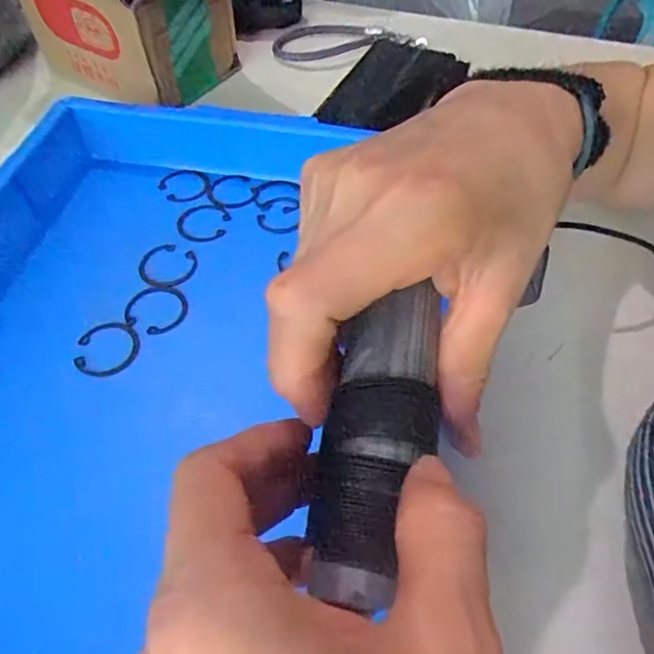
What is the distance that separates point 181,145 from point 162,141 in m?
0.01

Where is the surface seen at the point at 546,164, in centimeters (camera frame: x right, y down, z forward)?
(6.9, -5.1, 17.5)

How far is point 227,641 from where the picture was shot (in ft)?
0.32

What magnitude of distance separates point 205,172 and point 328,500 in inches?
12.60

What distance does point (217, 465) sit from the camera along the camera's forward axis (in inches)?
5.45

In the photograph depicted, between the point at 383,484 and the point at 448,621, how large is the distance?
0.159 feet

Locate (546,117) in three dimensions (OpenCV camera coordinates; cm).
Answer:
(7.4, -7.1, 18.8)

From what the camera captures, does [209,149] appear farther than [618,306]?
Yes

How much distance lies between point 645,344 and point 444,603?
277mm

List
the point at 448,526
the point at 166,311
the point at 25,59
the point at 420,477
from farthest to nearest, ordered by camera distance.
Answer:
the point at 25,59 > the point at 166,311 > the point at 420,477 > the point at 448,526

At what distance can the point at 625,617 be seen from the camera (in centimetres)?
24.3

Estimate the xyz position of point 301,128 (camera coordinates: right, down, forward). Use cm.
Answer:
(-1.7, -13.7, 38.5)

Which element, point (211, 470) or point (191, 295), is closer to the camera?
point (211, 470)

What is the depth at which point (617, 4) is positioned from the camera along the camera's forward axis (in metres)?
1.50

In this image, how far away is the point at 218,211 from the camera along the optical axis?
38.9 centimetres

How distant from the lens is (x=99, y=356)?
12.44 inches

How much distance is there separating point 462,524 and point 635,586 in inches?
7.03

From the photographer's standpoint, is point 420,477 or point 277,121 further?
point 277,121

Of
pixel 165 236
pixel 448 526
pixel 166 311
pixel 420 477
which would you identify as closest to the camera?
pixel 448 526

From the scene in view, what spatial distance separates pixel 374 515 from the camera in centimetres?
15.2

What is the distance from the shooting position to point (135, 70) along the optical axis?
436 millimetres

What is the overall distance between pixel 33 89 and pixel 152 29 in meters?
0.15

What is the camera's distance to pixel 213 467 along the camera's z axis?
138 millimetres
